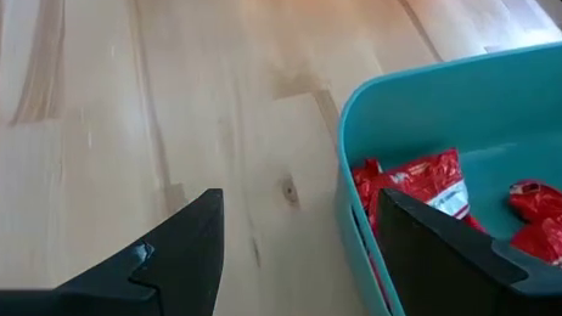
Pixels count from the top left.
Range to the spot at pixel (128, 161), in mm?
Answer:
about 239 mm
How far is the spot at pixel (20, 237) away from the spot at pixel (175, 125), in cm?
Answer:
about 10.6 cm
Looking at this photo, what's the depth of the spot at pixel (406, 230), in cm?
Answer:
about 9.5 cm
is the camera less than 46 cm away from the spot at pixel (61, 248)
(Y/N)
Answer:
Y
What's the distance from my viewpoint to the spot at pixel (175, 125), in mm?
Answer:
about 253 mm
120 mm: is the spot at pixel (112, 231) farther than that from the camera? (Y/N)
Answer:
Y
